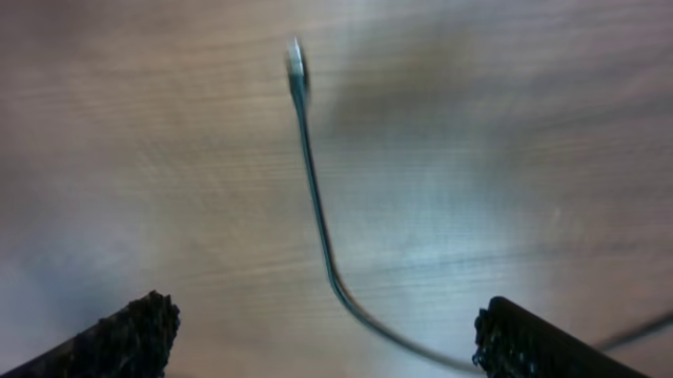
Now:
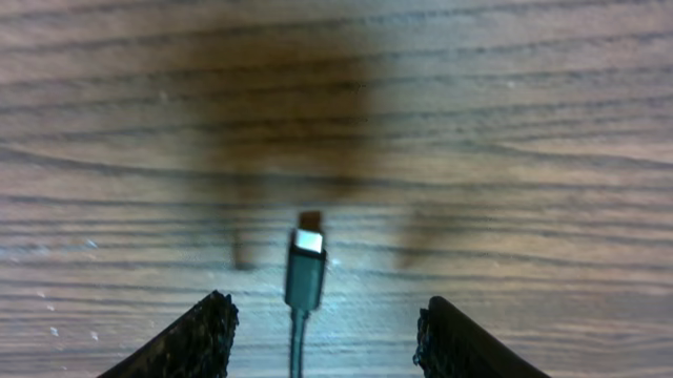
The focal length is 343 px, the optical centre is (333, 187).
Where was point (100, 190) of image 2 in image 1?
[203, 45]
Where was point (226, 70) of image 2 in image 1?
out of view
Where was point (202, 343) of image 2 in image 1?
on the gripper
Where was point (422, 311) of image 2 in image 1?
on the gripper
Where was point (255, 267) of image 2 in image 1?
[275, 80]
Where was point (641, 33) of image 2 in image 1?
out of view
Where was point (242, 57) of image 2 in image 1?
out of view
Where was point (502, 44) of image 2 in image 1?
out of view
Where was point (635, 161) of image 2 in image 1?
out of view
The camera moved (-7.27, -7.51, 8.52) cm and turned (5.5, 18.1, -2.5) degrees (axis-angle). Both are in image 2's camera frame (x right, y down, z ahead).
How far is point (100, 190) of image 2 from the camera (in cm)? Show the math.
Match in image 1: (203, 45)
Lens distortion: small
Corrected for the turn = (203, 45) rotated by (-5.5, -18.1, 2.5) degrees = (73, 51)
Shift in y = 51 - 190 = -139 px
Pixels from centre = 51 - 187 = -136 px
Depth = (focal length * move down - pixels from centre * move ahead) / shift = (343 * (-7.51) - (-136) * 8.52) / (-139) = (-2575.93 - (-1158.72)) / (-139) = -1417.21 / (-139) = 10.2 cm
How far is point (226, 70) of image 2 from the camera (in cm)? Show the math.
Match in image 1: out of view, so can't triangulate
Estimated depth: about 8.8 cm
